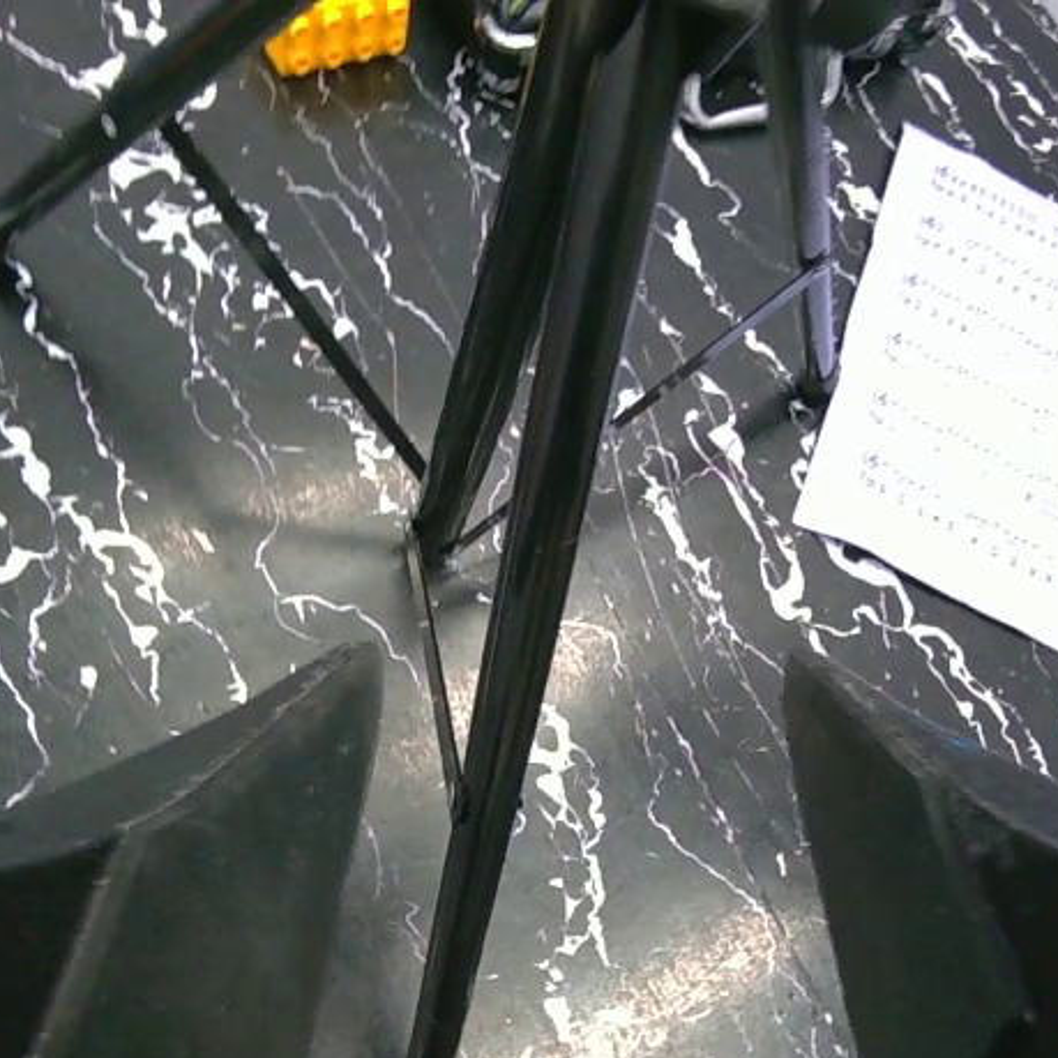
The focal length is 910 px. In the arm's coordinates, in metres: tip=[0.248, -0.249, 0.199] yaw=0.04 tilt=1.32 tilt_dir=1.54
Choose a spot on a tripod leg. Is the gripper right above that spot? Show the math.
Tripod leg: at (637, 81)
Where the gripper would land: (540, 711)
Gap right in the picture: about -0.009 m, ignoring height (the point only appears right of the landing spot because of the viewpoint)
Gap up in the picture: about 0.064 m
Picture right, in the arm's axes = (cos(yaw), sin(yaw)) = (cos(0.04), sin(0.04)) = (0.999, 0.040)
Picture up, in the arm's axes = (-sin(yaw), cos(yaw)) = (-0.040, 0.999)
Move = gap right * picture right + gap up * picture up = -0.009 * (0.999, 0.040) + 0.064 * (-0.040, 0.999) = (-0.012, 0.064) m
New position = tip + move = (0.248, -0.249) + (-0.012, 0.064) = (0.236, -0.185) m
Distance to move = sqrt((-0.012)^2 + 0.064^2) = 0.065 m
Lined up (within 0.02 m)? 0.065 >= 0.02, so no
